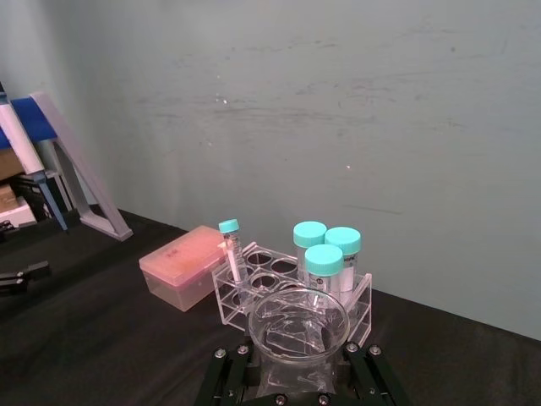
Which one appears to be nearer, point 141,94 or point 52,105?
point 52,105

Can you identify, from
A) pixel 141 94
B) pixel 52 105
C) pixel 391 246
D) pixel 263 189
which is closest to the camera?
pixel 52 105

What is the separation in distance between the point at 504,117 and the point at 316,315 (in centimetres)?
51.5

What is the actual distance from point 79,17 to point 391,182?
106.1 cm

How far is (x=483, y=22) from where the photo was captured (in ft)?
1.54

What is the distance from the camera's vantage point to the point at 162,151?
1.06 meters

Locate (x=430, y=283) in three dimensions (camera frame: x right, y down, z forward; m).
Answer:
(0.333, 0.166, 0.684)

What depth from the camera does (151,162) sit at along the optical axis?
1123mm

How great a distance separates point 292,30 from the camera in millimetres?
641

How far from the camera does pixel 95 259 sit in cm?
56.7

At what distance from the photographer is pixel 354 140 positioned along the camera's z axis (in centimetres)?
65.8

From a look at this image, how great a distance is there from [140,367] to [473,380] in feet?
1.08

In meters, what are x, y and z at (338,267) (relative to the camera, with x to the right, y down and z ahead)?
(0.058, 0.054, 0.282)

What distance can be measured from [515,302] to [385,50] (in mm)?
506

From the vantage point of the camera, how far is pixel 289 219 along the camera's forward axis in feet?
2.78

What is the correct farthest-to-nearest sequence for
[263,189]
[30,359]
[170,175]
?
[170,175], [263,189], [30,359]

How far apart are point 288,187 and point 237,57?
0.32 metres

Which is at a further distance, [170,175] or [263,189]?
[170,175]

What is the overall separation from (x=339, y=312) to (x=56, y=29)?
1418 mm

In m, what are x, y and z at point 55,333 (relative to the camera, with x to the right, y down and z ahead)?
(-0.270, 0.164, 0.416)

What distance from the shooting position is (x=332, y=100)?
0.65 meters

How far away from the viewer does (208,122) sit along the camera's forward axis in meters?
0.88

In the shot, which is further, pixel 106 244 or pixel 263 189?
pixel 263 189
